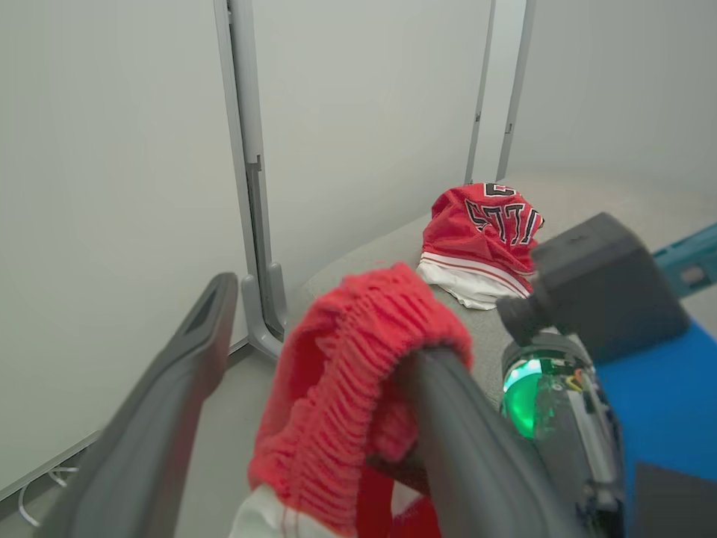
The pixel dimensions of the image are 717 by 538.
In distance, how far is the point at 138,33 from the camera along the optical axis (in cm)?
49.0

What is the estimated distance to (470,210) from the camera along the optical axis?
0.547 meters

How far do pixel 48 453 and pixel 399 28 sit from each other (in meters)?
1.201

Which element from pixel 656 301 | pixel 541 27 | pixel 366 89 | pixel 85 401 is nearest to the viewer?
pixel 656 301

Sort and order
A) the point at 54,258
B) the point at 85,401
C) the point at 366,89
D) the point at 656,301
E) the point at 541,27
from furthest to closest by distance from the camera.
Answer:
the point at 541,27 → the point at 366,89 → the point at 85,401 → the point at 54,258 → the point at 656,301

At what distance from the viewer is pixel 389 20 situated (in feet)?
2.935

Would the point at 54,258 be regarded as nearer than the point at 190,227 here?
Yes

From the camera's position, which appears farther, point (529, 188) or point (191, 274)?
point (529, 188)

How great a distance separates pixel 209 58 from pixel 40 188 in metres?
0.342

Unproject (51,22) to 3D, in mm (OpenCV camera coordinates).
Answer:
(-393, -320, 404)

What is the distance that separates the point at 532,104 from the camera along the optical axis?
4.293 ft

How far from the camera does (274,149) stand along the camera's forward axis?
758 mm

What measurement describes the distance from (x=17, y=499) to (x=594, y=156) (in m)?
1.718

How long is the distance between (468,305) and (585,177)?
2.653 feet

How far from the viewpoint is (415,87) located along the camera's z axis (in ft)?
3.549

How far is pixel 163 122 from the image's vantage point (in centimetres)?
55.9

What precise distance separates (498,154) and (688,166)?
56.6 cm

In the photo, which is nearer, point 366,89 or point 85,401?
point 85,401

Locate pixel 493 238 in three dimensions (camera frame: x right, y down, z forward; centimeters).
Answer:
(18.1, -4.1, 51.5)

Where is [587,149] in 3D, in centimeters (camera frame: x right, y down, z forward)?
(74.6, -39.1, 125.0)

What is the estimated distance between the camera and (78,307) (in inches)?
21.16

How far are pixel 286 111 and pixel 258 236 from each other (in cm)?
27.6

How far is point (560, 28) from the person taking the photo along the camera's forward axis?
1158 millimetres
